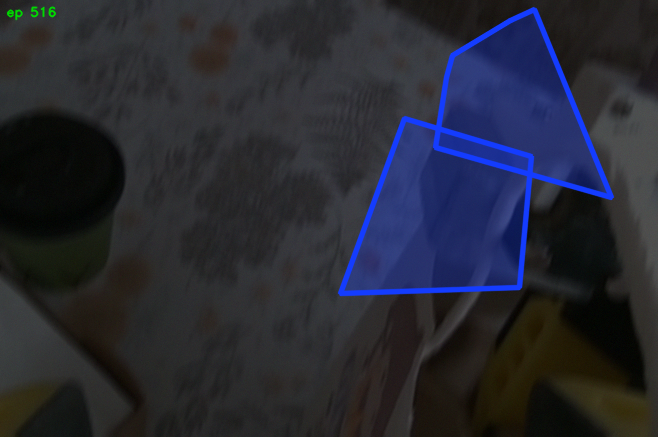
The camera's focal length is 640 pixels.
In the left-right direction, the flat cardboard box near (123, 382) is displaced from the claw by 4 inches to the left.
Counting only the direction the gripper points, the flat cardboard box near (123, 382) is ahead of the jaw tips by 8 inches.
